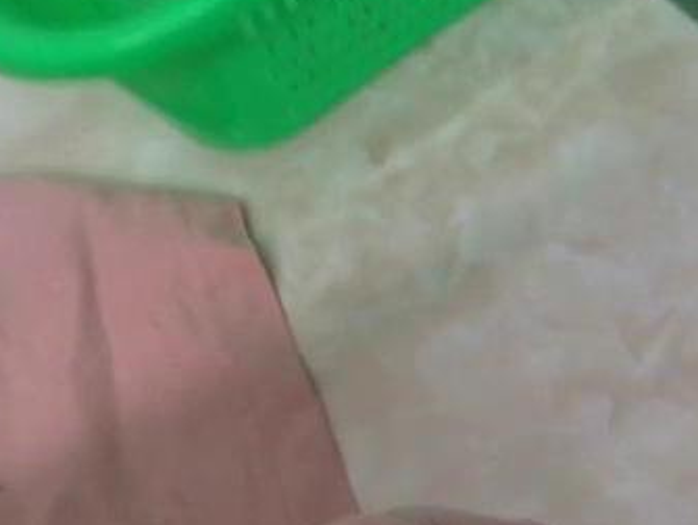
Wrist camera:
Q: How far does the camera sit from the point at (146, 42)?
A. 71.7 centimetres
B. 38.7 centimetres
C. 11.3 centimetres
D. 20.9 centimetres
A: D
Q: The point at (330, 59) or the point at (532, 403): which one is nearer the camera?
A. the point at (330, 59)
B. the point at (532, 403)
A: B
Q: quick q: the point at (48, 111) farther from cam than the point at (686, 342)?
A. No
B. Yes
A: B
